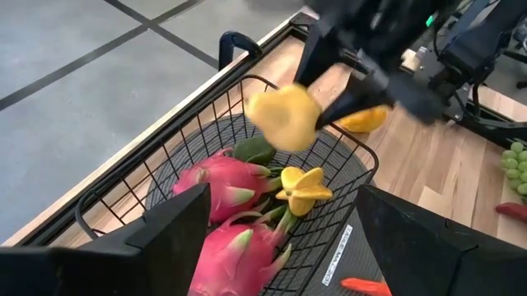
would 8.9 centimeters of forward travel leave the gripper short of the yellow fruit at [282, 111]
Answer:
Yes.
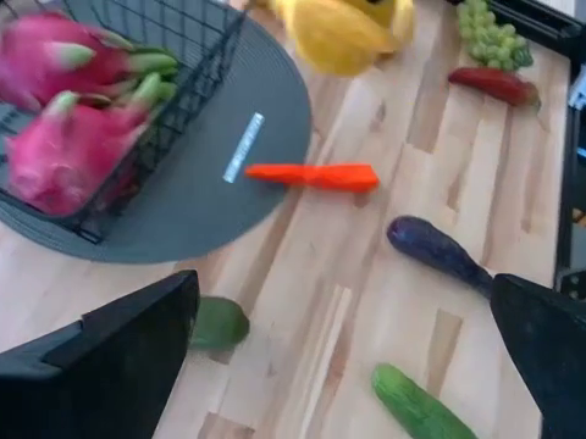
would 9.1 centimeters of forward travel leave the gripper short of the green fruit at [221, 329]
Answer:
Yes.
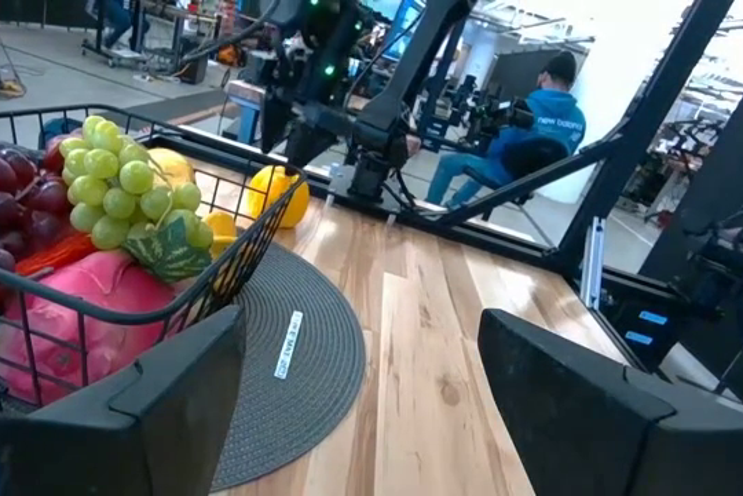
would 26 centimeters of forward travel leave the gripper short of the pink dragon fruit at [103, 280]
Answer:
No.
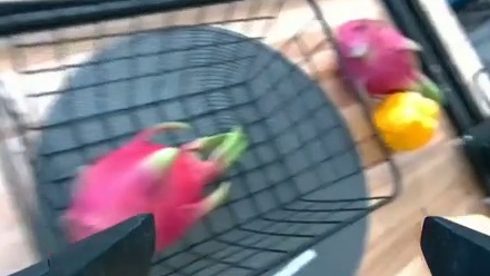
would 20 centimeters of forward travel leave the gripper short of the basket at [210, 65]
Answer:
Yes.
